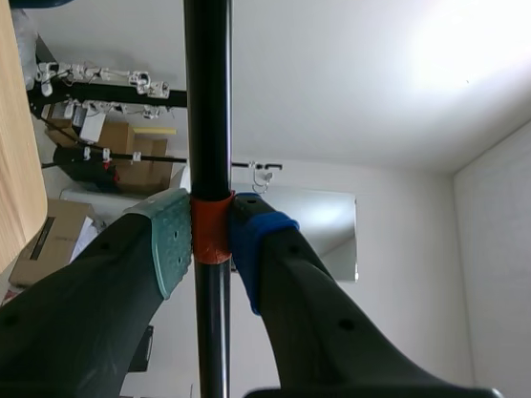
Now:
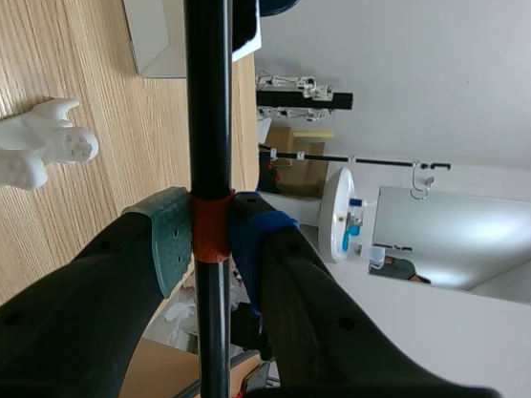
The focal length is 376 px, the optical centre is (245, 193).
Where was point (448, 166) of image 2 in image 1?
[280, 166]
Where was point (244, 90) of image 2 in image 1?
[7, 106]
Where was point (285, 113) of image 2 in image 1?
[119, 108]
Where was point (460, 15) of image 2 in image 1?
[284, 23]
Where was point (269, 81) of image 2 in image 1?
[97, 74]
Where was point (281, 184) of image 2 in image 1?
[122, 184]
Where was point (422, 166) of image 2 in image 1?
[257, 167]
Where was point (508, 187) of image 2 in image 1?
[332, 179]
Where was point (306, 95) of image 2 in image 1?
[140, 91]
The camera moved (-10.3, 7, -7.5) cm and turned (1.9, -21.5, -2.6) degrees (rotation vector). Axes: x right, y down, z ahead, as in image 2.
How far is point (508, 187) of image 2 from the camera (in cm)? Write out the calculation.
Same point in image 1: (332, 179)
Lens distortion: small
Without the rotation = (332, 179) rotated by (-1.9, 21.5, 2.6) degrees = (504, 199)
Parallax in y = 199 - 187 = 12 px
Pixels from centre = 199 - 193 = 6 px
Depth = (focal length · move down - pixels from centre · move ahead) / parallax = (376 · 7 - 6 · (-7.5)) / 12 = (2632 - (-45)) / 12 = 2677 / 12 = 223.1 cm
